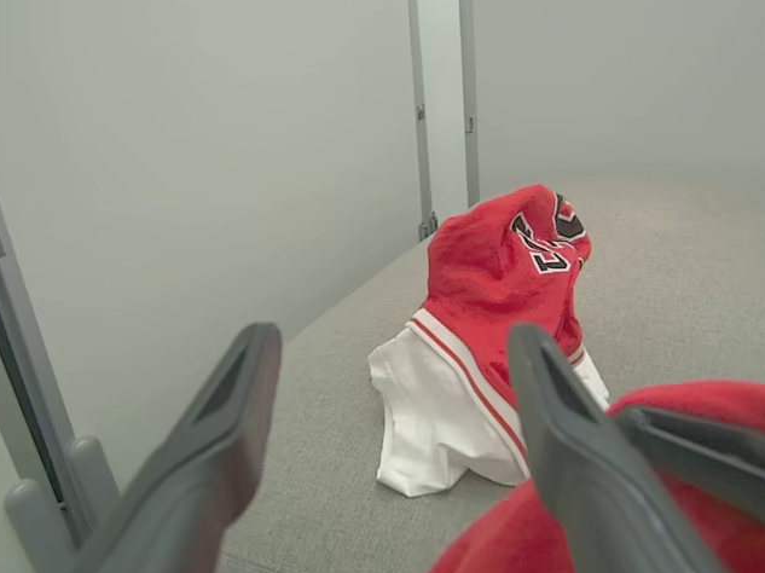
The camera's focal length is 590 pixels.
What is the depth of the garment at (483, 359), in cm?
38.8
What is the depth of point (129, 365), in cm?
73.7
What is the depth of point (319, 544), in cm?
36.2
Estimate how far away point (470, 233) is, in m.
0.409
